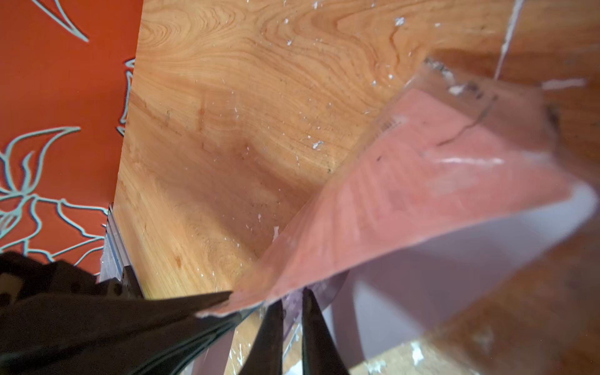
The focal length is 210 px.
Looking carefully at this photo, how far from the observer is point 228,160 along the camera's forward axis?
0.674 ft

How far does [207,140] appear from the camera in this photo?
232 mm

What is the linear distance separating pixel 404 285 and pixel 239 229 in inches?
5.33

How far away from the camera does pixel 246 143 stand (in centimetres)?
18.9

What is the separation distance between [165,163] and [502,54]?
34.8cm

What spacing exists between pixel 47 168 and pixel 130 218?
21.3 centimetres

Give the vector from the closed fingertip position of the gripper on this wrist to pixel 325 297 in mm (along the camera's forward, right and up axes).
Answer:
(35, 19, -16)

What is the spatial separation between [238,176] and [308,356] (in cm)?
14.9

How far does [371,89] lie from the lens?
0.119m

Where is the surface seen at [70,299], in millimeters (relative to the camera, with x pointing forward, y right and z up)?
(81, -86, -42)

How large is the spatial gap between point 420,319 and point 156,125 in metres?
0.393

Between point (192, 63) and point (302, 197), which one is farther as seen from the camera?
point (192, 63)

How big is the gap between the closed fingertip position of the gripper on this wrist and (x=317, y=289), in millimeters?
41

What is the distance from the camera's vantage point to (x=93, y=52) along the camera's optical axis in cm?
41.5

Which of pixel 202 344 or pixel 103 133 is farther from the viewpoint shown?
pixel 103 133

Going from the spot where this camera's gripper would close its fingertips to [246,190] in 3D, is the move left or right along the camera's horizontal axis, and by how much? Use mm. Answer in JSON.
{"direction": "left", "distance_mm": 43}

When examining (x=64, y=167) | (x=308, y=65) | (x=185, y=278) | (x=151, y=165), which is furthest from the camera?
(x=64, y=167)

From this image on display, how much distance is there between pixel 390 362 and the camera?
4.24 inches

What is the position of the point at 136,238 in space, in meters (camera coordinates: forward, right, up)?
(0.376, -0.280, -0.092)

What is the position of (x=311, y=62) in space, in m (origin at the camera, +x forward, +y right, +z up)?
(0.147, 0.013, 0.079)

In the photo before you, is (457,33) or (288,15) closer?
(457,33)

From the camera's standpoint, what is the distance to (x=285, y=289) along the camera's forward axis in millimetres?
95

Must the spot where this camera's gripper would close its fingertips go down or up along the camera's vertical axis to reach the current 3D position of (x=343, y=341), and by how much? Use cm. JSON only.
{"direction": "down", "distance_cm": 3.7}

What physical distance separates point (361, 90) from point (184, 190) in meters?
0.232

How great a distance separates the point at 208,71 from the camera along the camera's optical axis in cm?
23.6

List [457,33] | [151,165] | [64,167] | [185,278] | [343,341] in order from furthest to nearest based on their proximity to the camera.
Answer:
[64,167] → [151,165] → [185,278] → [343,341] → [457,33]

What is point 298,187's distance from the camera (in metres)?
0.150
